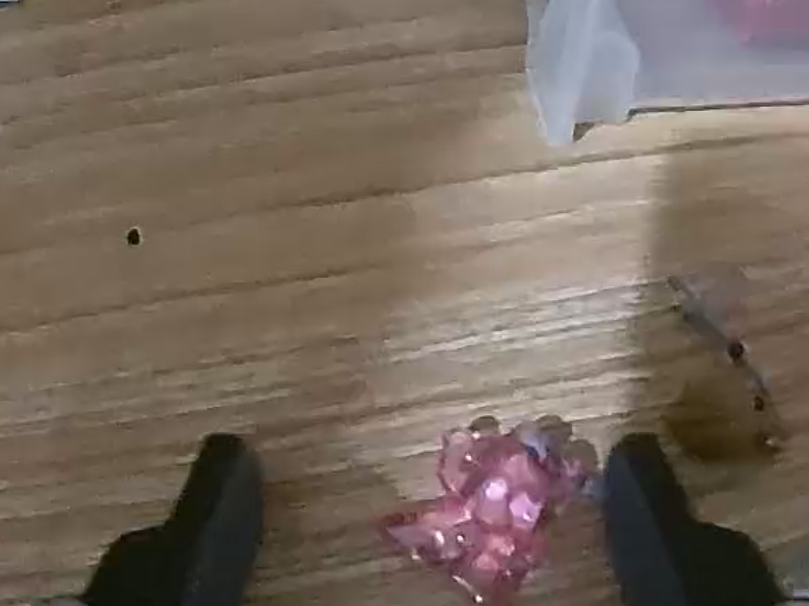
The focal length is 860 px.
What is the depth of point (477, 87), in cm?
18.2
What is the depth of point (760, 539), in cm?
12.2
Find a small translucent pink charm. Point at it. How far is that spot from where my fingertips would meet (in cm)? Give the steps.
Where the fingertips would meet: at (431, 464), depth: about 13.1 cm
Small translucent pink charm: at (508, 481), depth: about 12.9 cm
Forward = object depth - fingertip depth = 12.9 - 13.1 = -0.2 cm
Right of the fingertips: about 1.2 cm
Down from the fingertips: about 0.3 cm
Total distance = sqrt(forward^2 + right^2 + down^2) = sqrt((-0.2)^2 + 1.2^2 + 0.3^2) = 1.3 cm
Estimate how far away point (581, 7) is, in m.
0.146
